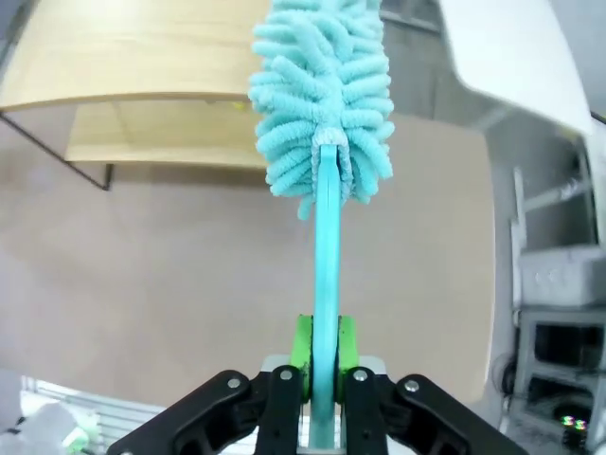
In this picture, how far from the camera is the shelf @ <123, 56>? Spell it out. twenty-six centimetres
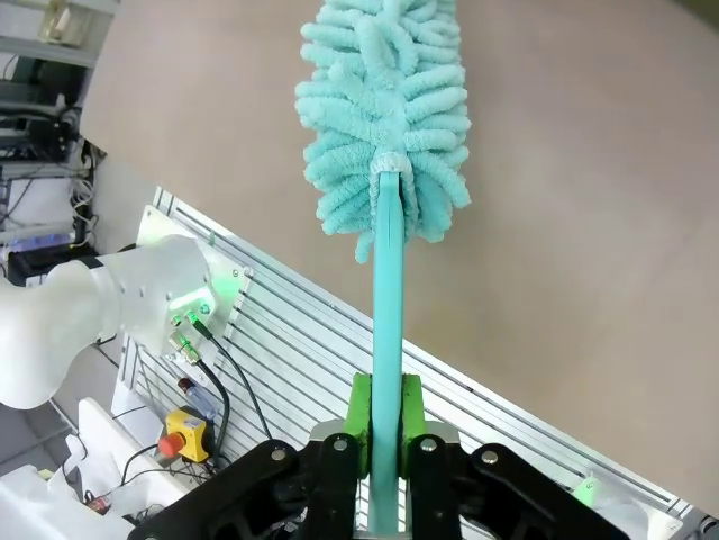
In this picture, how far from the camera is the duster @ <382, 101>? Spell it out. twelve centimetres
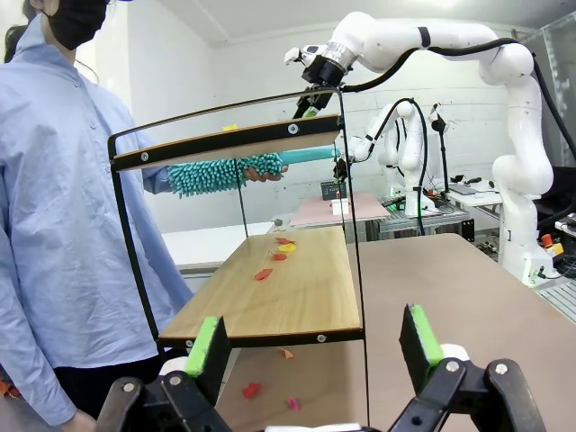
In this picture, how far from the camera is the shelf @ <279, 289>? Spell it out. thirty-eight centimetres
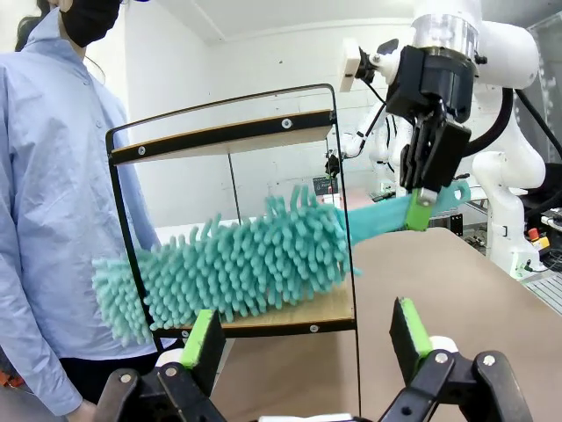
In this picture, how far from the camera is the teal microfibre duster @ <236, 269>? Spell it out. twenty-eight centimetres
